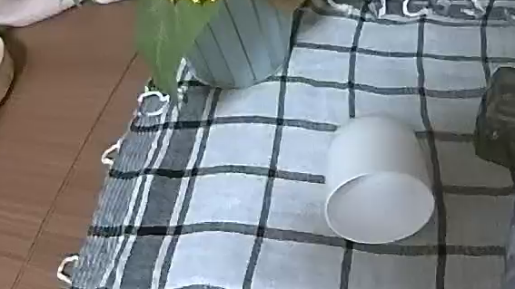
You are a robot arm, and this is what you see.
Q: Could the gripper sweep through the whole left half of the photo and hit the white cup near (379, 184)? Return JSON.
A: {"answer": "no"}
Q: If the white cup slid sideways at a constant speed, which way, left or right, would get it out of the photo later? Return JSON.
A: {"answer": "left"}
